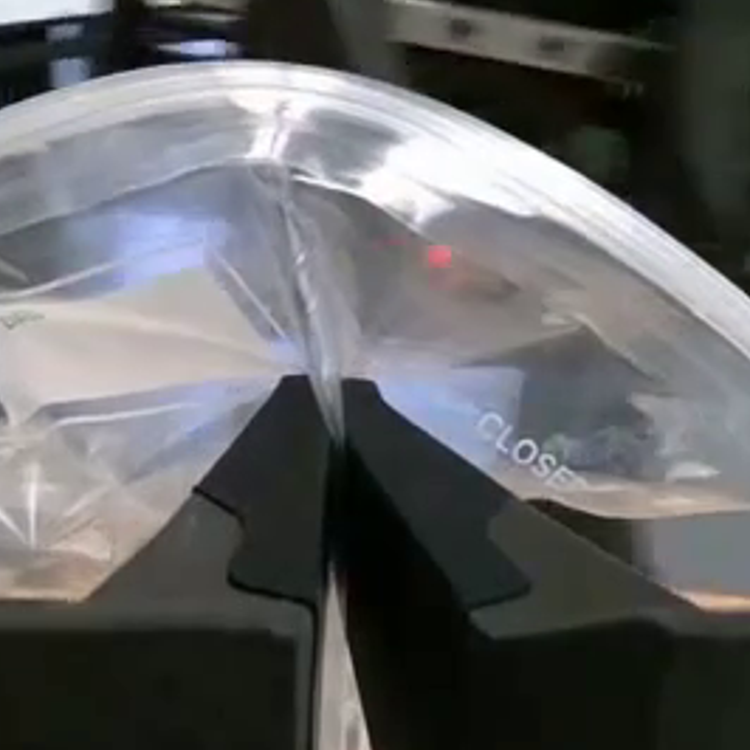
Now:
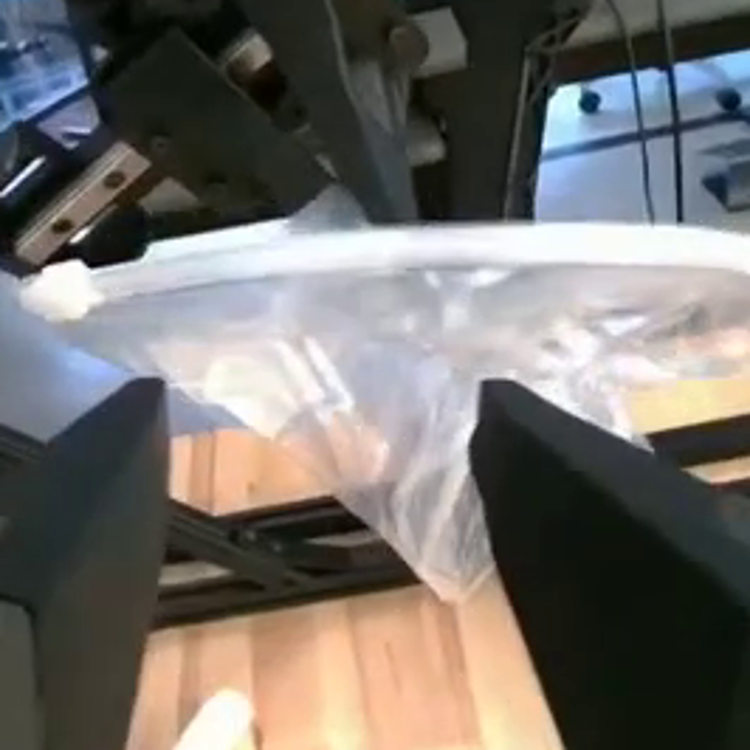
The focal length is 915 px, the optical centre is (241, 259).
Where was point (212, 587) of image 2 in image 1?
hidden
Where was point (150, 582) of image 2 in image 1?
on the gripper
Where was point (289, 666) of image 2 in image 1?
out of view
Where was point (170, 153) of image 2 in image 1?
moved
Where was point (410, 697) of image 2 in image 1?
out of view
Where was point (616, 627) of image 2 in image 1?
on the gripper
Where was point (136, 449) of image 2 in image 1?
on the gripper
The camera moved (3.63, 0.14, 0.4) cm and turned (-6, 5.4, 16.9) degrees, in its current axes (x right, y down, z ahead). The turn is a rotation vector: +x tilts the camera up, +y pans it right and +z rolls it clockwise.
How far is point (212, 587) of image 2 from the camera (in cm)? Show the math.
Match in image 1: hidden, so can't triangulate
Estimated depth ≈ 60.6 cm
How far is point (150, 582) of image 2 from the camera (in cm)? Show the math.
Match in image 1: it moves with the camera, so can't triangulate
Estimated depth ≈ 9.4 cm
